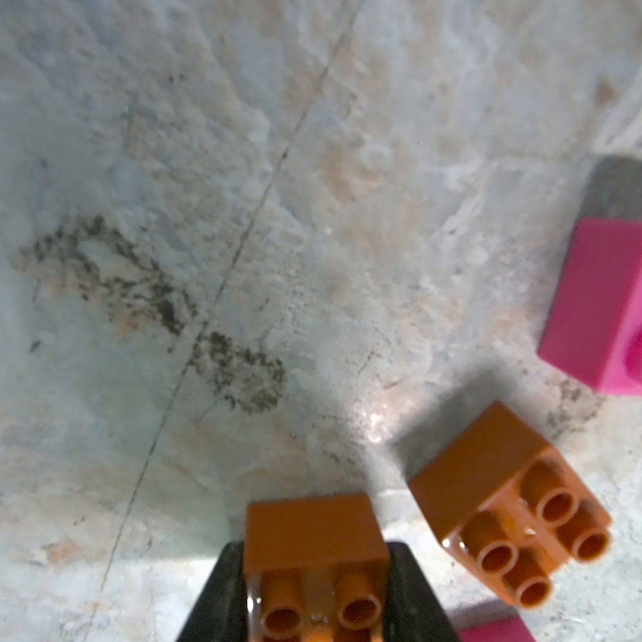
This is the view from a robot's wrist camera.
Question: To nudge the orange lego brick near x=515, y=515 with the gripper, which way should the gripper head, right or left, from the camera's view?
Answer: right

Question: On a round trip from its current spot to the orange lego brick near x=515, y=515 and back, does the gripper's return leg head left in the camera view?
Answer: yes

